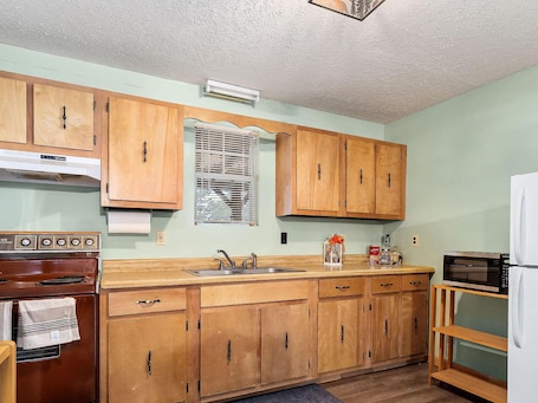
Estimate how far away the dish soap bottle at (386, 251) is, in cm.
342.2
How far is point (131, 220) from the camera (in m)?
2.381
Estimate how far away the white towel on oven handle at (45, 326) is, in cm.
161.7
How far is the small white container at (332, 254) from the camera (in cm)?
327.9
